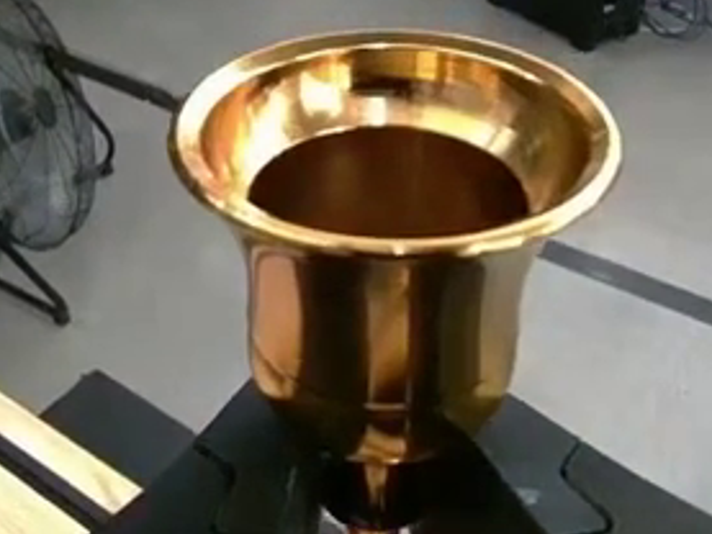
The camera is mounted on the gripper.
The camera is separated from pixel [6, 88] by 1.5 m.
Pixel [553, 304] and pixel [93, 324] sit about 0.9 m from each other.
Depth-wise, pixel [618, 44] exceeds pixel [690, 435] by 1.1 m.
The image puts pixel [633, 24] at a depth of 2.6 m.
